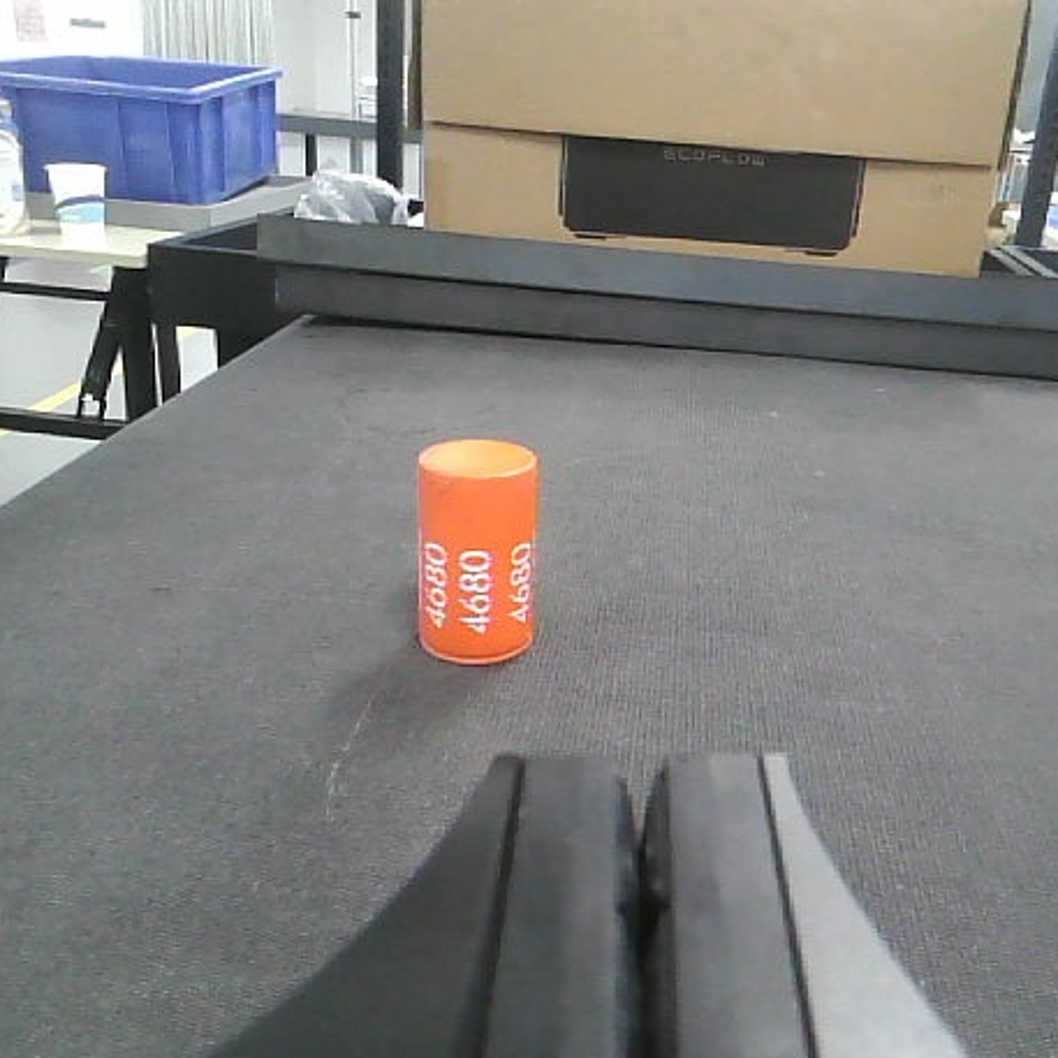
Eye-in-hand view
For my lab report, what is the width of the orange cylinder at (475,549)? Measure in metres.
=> 0.044 m
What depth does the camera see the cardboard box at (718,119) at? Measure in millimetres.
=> 911 mm
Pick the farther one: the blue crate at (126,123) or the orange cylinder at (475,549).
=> the blue crate
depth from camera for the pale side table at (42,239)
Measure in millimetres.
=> 1434 mm
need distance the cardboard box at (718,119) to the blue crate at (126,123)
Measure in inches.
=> 38.2 in
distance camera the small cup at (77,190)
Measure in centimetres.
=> 145.2 cm
